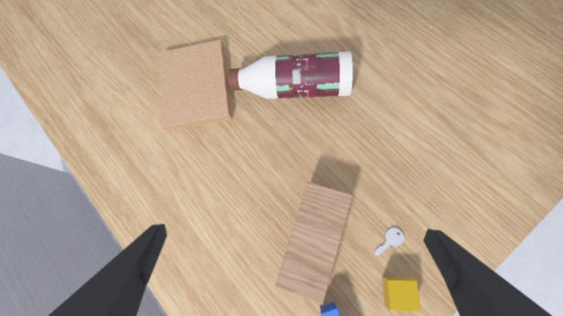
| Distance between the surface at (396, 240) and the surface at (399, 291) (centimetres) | 5.9 |
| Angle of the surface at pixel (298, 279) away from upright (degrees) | 90 |
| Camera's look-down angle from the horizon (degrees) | 74 |
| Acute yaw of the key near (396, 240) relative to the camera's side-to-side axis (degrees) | 39 |
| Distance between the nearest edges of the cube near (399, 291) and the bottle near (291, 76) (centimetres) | 22.6 |
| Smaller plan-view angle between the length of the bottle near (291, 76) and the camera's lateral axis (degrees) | 1 |
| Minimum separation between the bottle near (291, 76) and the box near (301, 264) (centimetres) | 11.8 |
